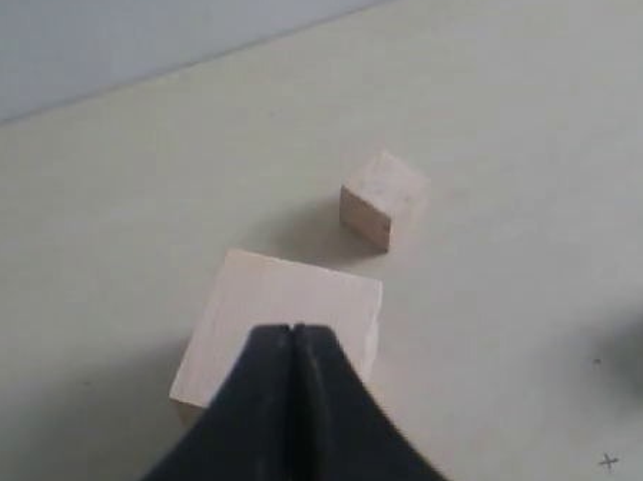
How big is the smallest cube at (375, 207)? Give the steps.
Real span ≈ 5.3 cm
Edges: (358, 234), (405, 164)
Span in the image = √((405 - 358)² + (234 - 164)²) = 84 px
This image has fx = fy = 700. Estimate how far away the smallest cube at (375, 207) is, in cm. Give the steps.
Distance = focal length × real span / span in the image = 700 × 5.3 / 84 = 44.2 cm
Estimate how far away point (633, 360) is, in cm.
39.1
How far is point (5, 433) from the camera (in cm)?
38.4
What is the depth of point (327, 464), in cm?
7.6
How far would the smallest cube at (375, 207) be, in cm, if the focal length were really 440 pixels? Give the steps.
Distance = focal length × real span / span in the image = 440 × 5.3 / 84 = 27.8 cm
